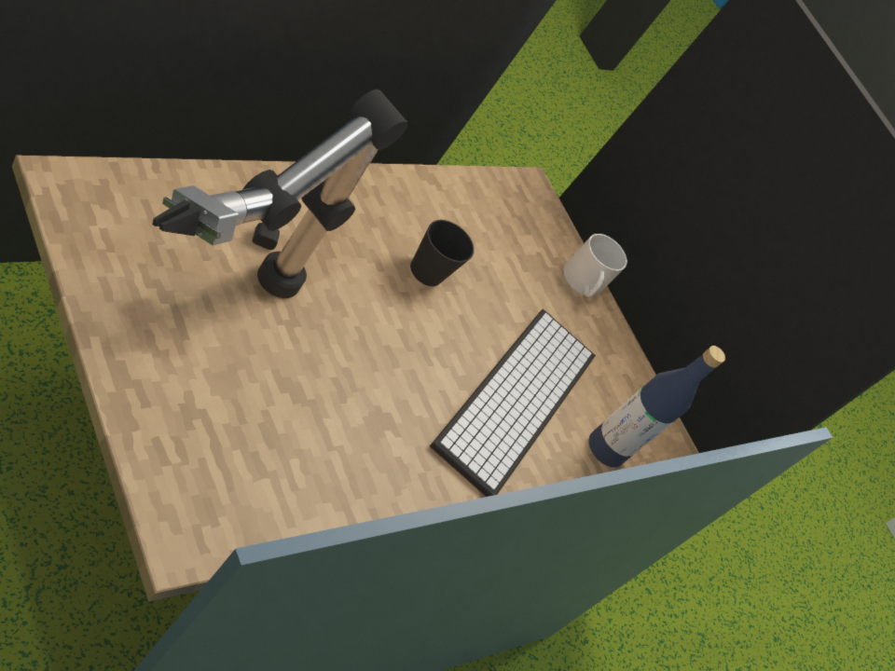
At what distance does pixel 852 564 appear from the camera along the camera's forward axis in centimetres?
316.9

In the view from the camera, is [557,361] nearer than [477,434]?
No

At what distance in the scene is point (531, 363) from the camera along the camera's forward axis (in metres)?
2.042

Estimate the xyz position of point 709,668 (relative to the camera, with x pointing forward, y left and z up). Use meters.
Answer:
(2.696, -0.602, -0.767)

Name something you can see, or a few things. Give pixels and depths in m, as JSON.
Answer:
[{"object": "keyboard", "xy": [513, 404], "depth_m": 1.961}, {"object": "bottle", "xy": [651, 410], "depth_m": 1.900}]

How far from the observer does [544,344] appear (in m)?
2.084

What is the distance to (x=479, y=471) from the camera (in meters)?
1.839

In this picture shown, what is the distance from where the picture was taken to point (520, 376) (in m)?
2.009

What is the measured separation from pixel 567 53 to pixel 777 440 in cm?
239.3

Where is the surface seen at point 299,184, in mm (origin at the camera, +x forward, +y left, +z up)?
(1558, 197, 200)

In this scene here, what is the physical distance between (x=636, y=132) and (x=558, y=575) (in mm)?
938

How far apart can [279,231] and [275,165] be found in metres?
0.176

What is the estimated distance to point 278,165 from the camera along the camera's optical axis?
6.666 feet

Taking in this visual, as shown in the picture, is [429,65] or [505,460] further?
[429,65]

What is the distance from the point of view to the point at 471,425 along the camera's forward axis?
74.09 inches

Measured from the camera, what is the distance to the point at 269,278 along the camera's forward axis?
1.829 meters

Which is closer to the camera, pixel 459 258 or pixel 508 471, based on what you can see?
pixel 508 471

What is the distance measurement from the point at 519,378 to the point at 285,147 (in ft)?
2.553
